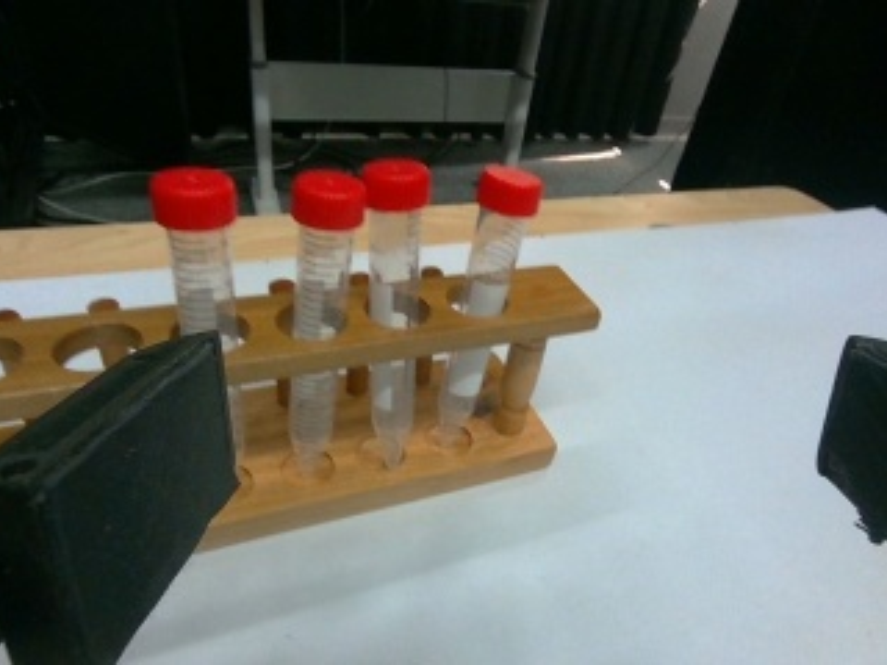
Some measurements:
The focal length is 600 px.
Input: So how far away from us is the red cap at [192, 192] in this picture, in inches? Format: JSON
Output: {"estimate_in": 6.0}
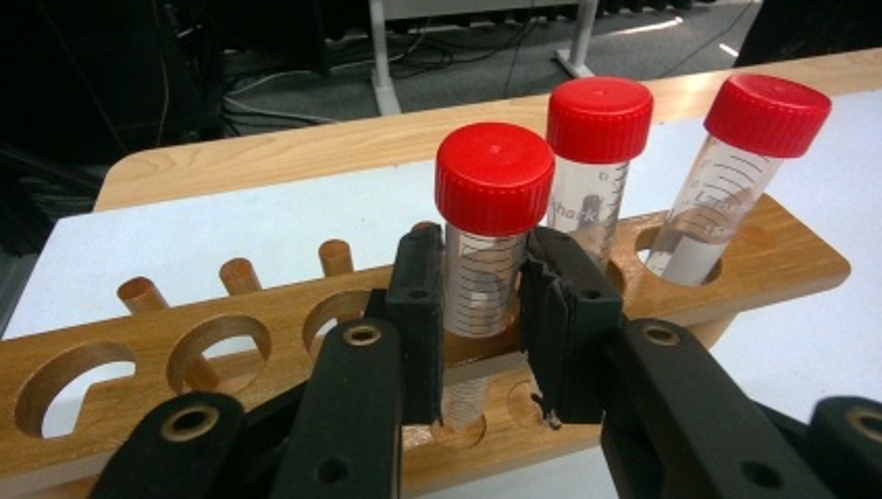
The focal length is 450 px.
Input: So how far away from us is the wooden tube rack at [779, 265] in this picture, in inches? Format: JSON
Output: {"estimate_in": 4.8}
